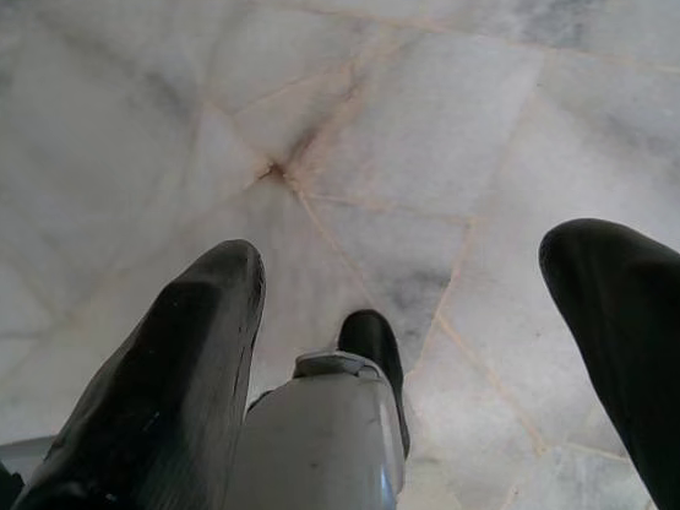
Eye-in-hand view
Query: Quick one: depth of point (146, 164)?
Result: The camera is separated from point (146, 164) by 67.7 centimetres.
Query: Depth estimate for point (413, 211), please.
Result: Point (413, 211) is at a depth of 62.4 centimetres.
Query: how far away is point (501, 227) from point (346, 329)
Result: Going straight from point (346, 329) to point (501, 227) covers 23.0 centimetres.
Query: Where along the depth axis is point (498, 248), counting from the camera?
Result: The estimated depth of point (498, 248) from the camera is 61.2 centimetres.
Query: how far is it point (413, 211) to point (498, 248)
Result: Measured point to point, point (413, 211) and point (498, 248) are 11.2 centimetres apart.
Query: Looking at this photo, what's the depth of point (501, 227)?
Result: Point (501, 227) lies at roughly 61.2 centimetres from the camera.
